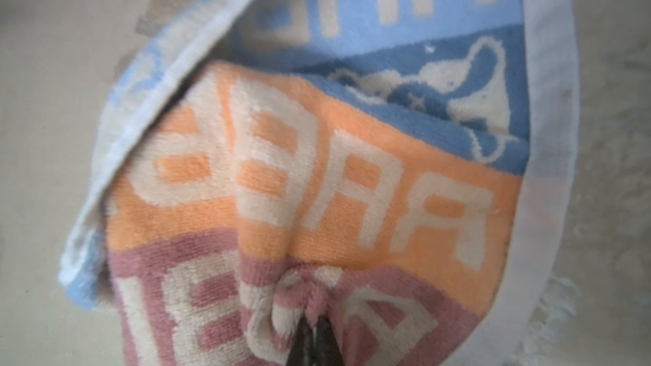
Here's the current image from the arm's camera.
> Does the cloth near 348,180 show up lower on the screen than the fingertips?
No.
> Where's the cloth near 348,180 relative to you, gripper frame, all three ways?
0.015 m to the right, 0.048 m up and 0.029 m forward in the gripper frame.
